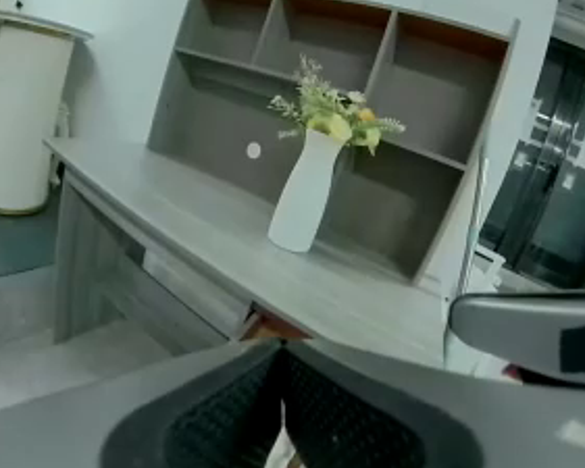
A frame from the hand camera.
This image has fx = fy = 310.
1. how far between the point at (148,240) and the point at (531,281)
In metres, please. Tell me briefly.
The distance is about 3.72 m.
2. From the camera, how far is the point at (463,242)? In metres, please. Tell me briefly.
It's roughly 0.70 m from the lens.
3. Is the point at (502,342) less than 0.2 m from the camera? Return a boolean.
true
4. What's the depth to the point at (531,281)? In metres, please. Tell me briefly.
That's 2.95 m.
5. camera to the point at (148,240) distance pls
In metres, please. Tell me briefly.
It's roughly 0.58 m from the lens.
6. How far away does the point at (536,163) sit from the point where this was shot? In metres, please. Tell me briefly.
Somewhere near 2.70 m.
